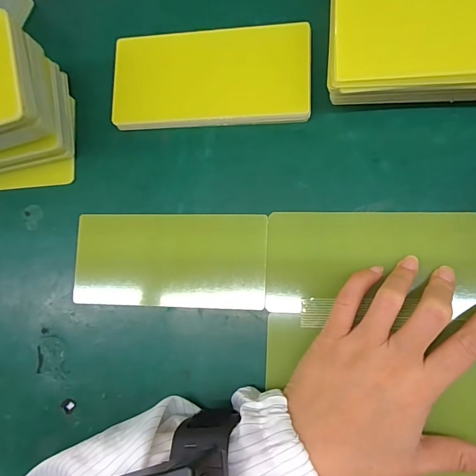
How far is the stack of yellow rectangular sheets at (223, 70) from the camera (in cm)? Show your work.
Endpoints: (113, 81), (310, 72)
Real size ≈ 14.1 cm
Size in the image = √((310 − 113)² + (81 − 72)²) = 197 px
Focal length ≈ 370 px
Distance = focal length × real size ÷ size in the image = 370 × 14.1 ÷ 197 = 26.5 cm
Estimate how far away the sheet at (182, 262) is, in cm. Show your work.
Endpoints: (75, 256), (266, 262)
Real size ≈ 13.6 cm
Size in the image = √((266 − 75)² + (262 − 256)²) = 191 px
Distance = focal length × real size ÷ size in the image = 370 × 13.6 ÷ 191 = 26.3 cm
